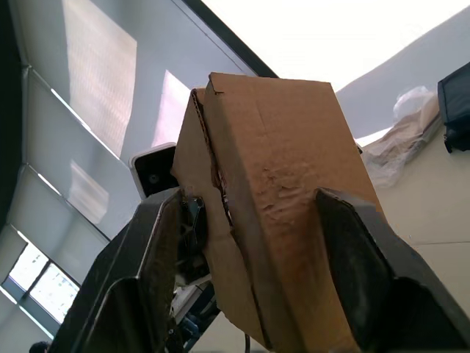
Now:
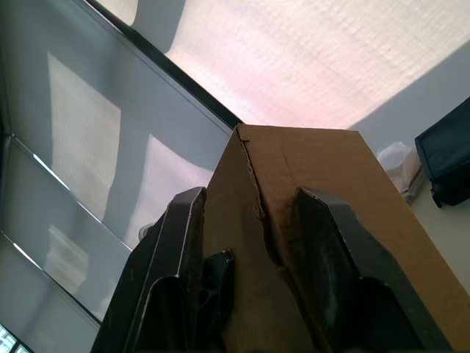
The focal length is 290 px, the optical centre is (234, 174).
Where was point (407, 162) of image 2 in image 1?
[427, 108]
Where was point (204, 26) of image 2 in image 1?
out of view
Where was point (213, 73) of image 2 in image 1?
[233, 5]
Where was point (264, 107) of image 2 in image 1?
[284, 45]
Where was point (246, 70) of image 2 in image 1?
[268, 2]
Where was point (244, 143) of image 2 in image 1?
moved
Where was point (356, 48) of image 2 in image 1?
out of view
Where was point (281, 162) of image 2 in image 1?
moved
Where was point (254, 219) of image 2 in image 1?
on the gripper
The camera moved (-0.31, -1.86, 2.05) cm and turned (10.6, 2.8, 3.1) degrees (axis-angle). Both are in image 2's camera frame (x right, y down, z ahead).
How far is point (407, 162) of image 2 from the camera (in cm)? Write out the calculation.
Match in image 1: (427, 108)
Lens distortion: small
Without the rotation = (427, 108) rotated by (-10.6, -2.8, -3.1) degrees = (400, 155)
Shift in x = 400 - 407 = -7 px, too small to triangulate
Estimated depth: about 60.1 cm
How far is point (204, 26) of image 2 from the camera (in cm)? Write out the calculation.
Match in image 1: out of view, so can't triangulate
Estimated depth: about 91.5 cm
